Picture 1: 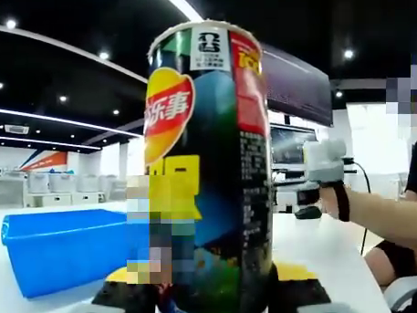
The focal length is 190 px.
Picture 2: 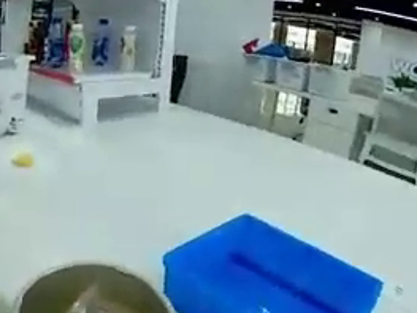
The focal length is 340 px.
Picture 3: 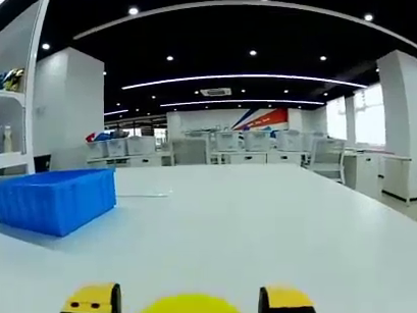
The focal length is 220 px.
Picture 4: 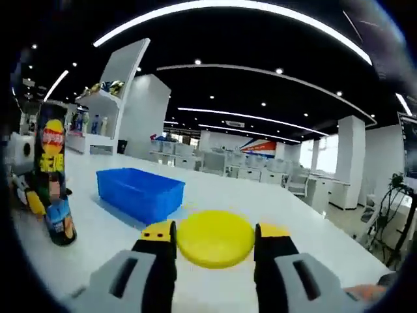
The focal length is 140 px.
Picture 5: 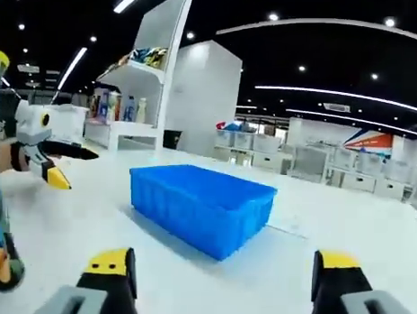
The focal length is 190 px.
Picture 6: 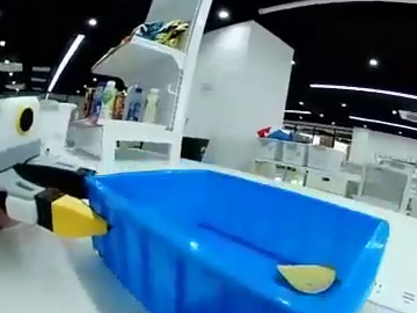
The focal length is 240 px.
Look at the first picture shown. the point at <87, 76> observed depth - 2.944 m
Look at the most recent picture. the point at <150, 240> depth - 0.122 m
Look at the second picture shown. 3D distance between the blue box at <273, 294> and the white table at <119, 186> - 0.398 m
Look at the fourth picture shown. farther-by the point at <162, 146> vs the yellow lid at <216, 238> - 2.607 m
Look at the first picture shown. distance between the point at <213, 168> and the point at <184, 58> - 0.051 m
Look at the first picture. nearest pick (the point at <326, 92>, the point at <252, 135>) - the point at <252, 135>
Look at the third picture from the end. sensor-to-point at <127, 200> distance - 0.253 m
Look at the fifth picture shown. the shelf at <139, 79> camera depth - 1.218 m
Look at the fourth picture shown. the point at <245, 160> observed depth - 2.427 m
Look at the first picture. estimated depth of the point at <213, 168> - 0.070 m
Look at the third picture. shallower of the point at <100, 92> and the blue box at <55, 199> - the blue box at <55, 199>
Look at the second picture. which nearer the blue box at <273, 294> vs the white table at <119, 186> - the blue box
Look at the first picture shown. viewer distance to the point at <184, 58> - 0.078 m
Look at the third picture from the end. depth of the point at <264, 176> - 2.339 m
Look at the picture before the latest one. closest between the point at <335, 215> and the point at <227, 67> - the point at <335, 215>
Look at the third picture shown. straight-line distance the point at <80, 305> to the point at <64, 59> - 3.503 m
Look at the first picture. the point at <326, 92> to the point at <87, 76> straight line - 3.809 m
